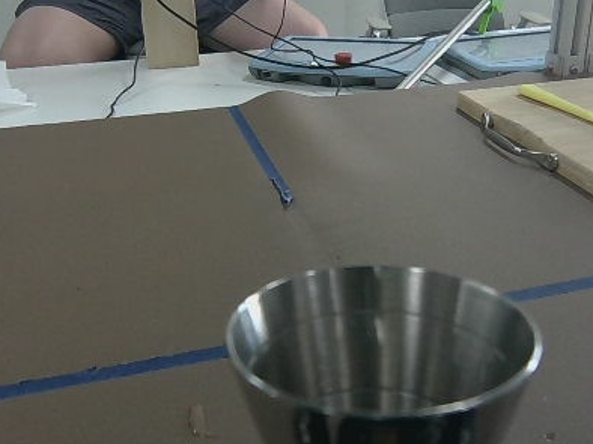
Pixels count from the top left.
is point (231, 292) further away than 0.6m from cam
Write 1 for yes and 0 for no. 0
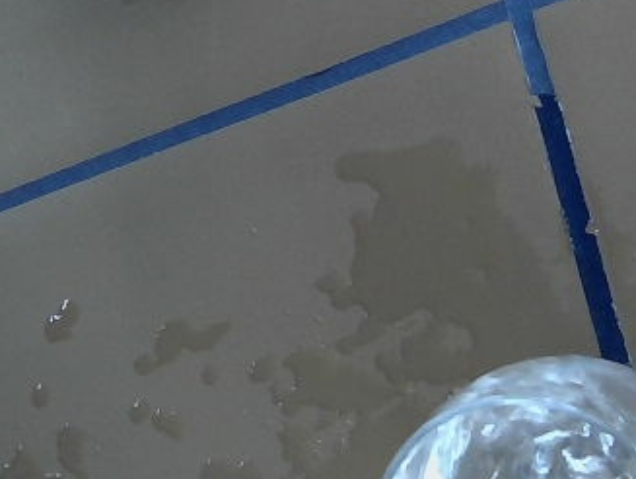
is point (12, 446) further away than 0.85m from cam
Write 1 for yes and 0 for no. 0
